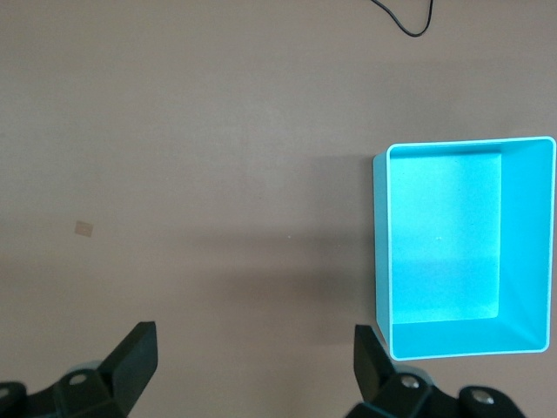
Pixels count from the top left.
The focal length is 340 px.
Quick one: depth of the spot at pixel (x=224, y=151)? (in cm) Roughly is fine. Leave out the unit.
56
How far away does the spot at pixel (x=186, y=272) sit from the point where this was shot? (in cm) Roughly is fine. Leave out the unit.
58
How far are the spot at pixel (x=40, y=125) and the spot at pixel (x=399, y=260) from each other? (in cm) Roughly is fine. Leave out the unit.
65
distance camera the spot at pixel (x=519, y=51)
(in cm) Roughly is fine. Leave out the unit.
55
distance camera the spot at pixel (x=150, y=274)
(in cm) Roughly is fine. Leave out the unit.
58
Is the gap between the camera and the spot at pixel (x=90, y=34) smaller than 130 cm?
Yes
